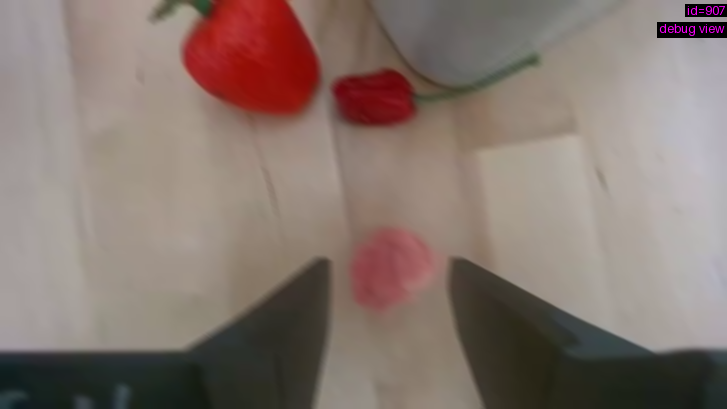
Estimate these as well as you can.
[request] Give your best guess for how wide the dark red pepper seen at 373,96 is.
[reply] It measures about 0.7 inches.
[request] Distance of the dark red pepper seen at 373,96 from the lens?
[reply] 5.0 inches from the camera.
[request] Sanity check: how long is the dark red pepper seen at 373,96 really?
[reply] Approximately 1.1 inches.
